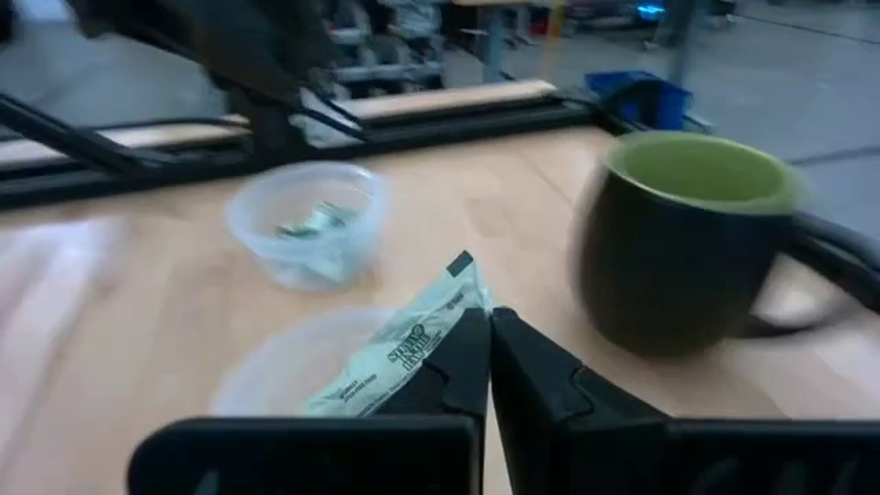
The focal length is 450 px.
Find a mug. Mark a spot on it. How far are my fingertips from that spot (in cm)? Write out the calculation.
Where the fingertips would meet: at (486, 326), depth ≈ 10.9 cm
Mug: at (695, 219), depth ≈ 19.0 cm
Ahead = object depth - fingertip depth = 19.0 - 10.9 = 8.1 cm
Right of the fingertips ≈ 9.8 cm
Down from the fingertips ≈ -3.2 cm
Total distance = √(ahead² + right² + down²) = √(8.1² + 9.8² + (-3.2)²) = 13.1 cm
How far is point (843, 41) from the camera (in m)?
3.955
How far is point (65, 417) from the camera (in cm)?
23.3
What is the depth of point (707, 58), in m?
3.714
